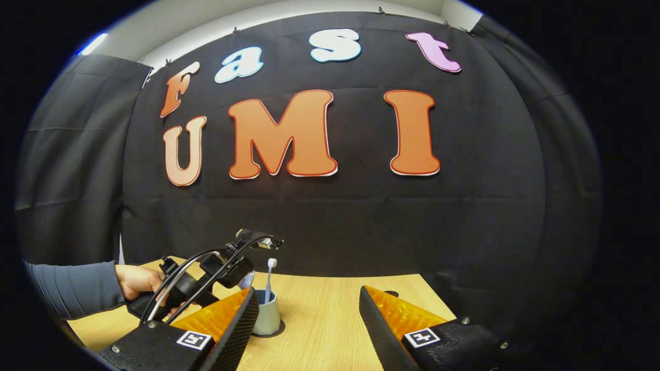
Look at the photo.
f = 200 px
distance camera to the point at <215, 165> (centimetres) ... 61.9
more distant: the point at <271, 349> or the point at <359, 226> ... point at <359, 226>
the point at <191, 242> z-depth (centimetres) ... 66.1
